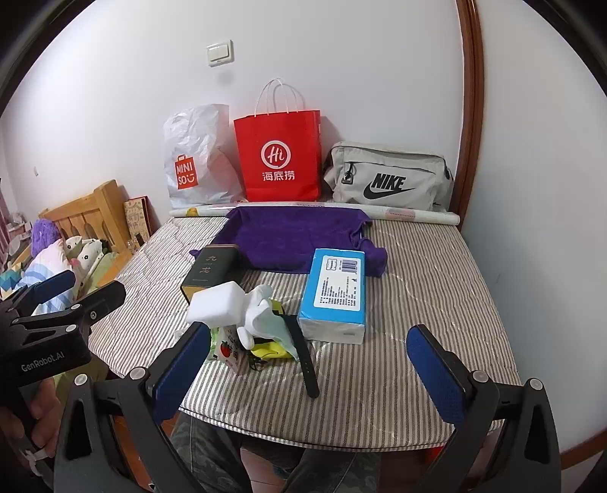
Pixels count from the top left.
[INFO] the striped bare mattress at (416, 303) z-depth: 384 mm
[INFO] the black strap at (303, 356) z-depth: 306 mm
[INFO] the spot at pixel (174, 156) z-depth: 582 mm
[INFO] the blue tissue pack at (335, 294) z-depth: 333 mm
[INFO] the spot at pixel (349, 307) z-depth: 313 mm
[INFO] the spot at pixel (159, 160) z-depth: 749 mm
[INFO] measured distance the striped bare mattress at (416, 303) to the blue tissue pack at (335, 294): 166 mm
